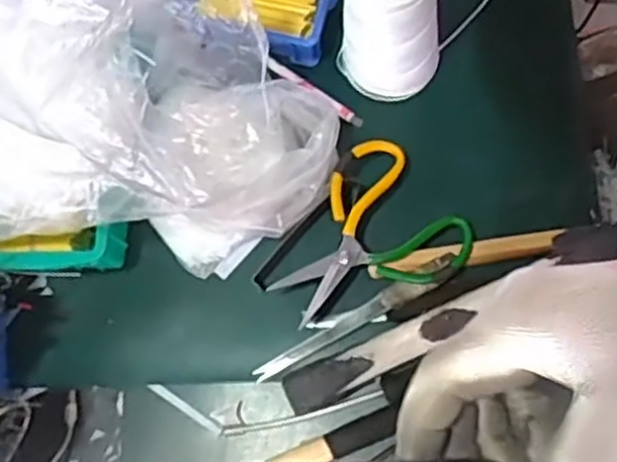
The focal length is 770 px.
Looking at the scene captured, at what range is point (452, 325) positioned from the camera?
672mm

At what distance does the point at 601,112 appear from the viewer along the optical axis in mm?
1367

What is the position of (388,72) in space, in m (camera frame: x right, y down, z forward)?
(0.078, -0.154, 0.740)

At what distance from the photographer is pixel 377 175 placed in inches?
28.99

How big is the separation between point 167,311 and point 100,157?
236 millimetres

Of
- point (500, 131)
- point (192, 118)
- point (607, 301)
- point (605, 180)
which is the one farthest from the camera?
point (605, 180)

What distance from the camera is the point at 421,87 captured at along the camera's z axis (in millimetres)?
789

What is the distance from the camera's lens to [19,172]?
0.602 metres

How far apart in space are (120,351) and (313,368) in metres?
0.187

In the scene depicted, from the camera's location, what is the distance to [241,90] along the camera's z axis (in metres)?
0.712

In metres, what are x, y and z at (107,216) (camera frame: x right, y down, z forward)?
(-0.165, -0.012, 0.648)

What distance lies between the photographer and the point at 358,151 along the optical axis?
0.733m

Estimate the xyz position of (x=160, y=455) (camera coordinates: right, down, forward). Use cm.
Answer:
(-13.6, 20.7, 72.0)

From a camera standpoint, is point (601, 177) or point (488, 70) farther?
point (601, 177)

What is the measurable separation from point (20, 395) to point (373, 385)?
0.332m

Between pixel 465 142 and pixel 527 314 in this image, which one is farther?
pixel 465 142

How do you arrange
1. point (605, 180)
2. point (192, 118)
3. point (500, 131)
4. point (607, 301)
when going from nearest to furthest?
1. point (607, 301)
2. point (192, 118)
3. point (500, 131)
4. point (605, 180)

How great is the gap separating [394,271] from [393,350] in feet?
0.243

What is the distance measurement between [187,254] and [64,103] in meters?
0.256

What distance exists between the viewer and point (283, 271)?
2.378 ft

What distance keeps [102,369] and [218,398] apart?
0.114m

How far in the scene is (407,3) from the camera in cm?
64.8

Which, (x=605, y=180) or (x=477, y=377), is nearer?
(x=477, y=377)
